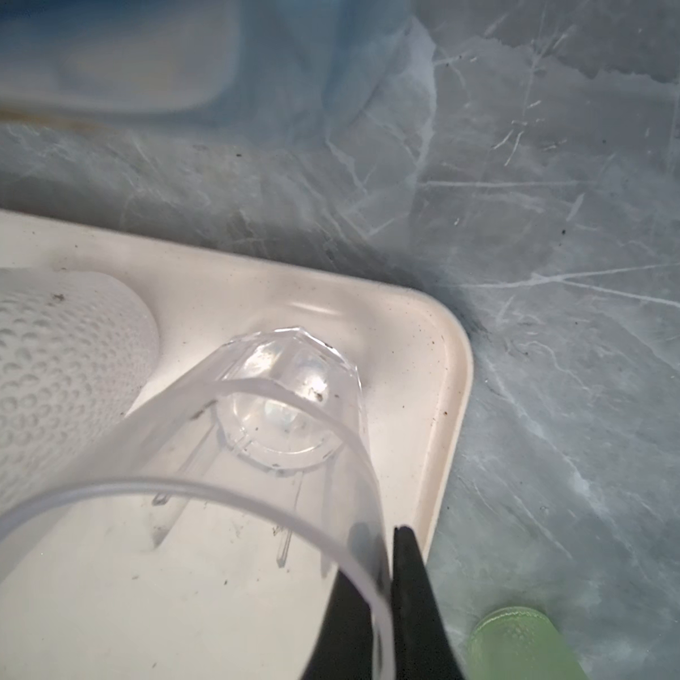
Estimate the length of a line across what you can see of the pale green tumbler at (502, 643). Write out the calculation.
Real size ≈ 5.2 cm
Opposite edges: (467, 643), (565, 643)
Size in pixels = 565 - 467 = 98 px
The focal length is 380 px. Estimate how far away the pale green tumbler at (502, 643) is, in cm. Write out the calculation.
Distance from the camera = focal length * real size / size in pixels = 380 * 5.2 / 98 = 20.2 cm
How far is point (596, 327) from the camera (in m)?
0.17
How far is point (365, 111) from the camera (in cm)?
14.5
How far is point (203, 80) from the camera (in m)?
0.14
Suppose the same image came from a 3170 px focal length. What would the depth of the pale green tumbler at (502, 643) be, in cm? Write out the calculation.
Distance from the camera = focal length * real size / size in pixels = 3170 * 5.2 / 98 = 168.2 cm
